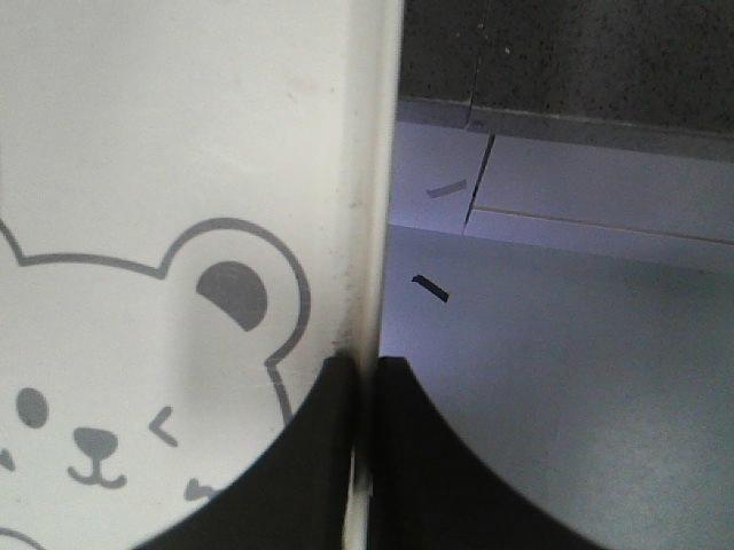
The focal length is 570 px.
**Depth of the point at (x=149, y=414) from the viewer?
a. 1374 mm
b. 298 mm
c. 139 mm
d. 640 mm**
c.

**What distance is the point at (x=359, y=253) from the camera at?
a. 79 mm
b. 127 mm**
b.

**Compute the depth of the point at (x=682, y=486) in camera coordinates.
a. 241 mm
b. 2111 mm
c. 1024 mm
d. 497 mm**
c.

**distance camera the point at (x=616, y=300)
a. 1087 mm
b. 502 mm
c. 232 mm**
a.

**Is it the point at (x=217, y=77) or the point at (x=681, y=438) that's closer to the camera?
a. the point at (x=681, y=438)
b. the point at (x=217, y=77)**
b.

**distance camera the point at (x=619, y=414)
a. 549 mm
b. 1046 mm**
b.

